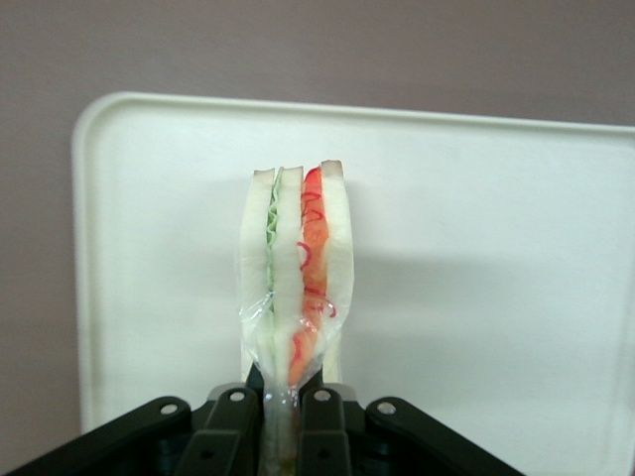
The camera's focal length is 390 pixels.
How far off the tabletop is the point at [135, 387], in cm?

0.0

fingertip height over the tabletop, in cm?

9.5

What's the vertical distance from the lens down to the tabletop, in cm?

25.0

